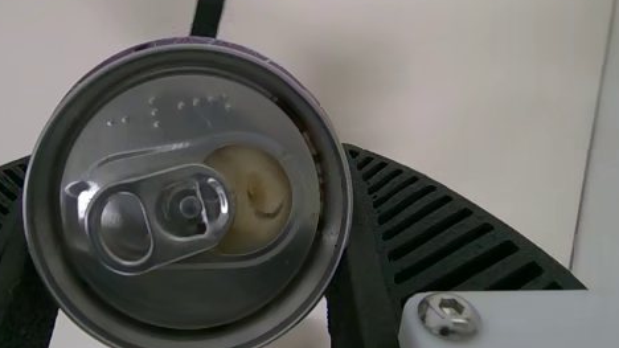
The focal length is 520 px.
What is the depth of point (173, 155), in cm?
8.8
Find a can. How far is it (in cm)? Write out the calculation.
Location: (189, 200)
Endpoints: (115, 347), (260, 56)
Apparent size = √((260 - 115)² + (347 - 56)²) = 325 px
Real size ≈ 5.4 cm
Distance from the camera = focal length · real size / apparent size = 520 · 5.4 / 325 = 8.6 cm
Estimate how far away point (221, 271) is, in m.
0.09
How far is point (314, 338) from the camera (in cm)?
36.1
